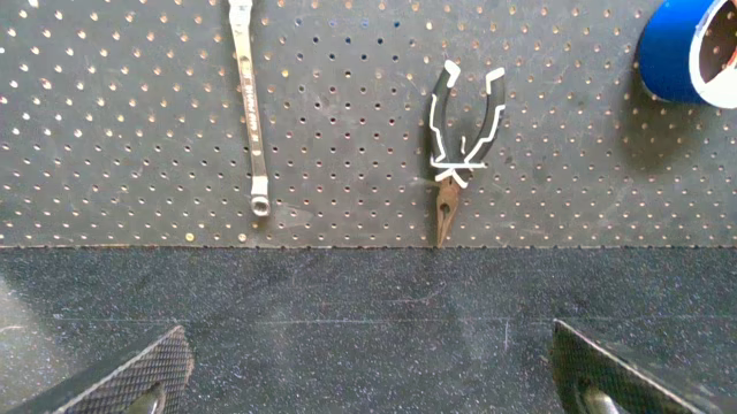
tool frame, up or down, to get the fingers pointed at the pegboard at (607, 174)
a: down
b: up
a
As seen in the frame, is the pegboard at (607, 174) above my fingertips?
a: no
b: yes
b
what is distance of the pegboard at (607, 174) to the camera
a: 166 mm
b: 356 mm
b
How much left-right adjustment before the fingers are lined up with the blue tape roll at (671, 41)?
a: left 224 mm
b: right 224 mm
b
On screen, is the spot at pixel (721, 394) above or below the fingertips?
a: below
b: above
a
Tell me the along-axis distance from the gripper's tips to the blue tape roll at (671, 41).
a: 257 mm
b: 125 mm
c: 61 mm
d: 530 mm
a
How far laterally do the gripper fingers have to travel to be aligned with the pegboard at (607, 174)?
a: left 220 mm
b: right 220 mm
b
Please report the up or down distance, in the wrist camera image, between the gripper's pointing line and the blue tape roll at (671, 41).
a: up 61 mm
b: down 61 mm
a
